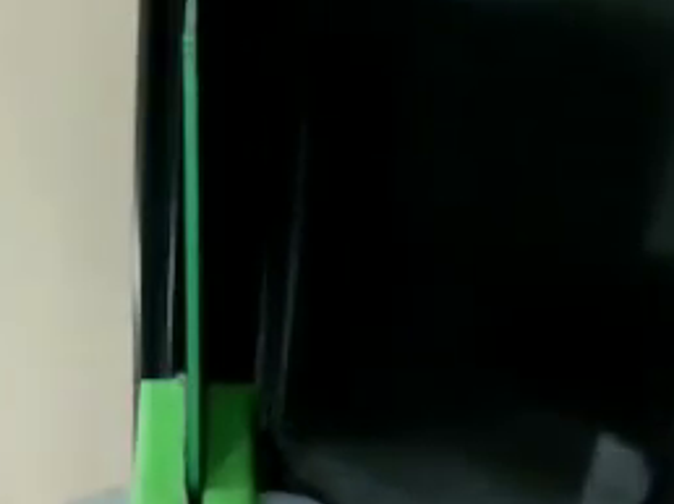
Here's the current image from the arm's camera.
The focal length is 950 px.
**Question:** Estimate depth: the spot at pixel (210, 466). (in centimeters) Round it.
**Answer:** 13

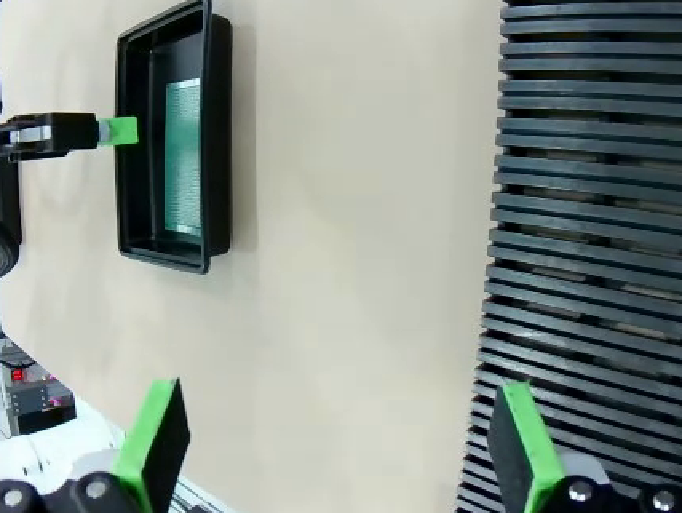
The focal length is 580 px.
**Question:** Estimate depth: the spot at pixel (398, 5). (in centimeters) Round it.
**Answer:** 28

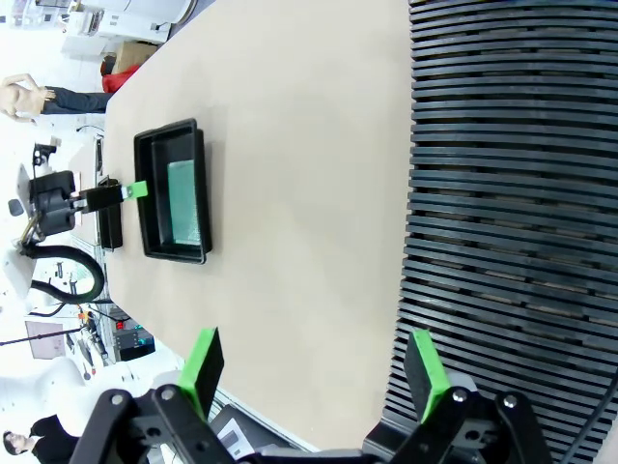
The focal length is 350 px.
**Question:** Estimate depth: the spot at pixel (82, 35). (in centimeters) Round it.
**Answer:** 211

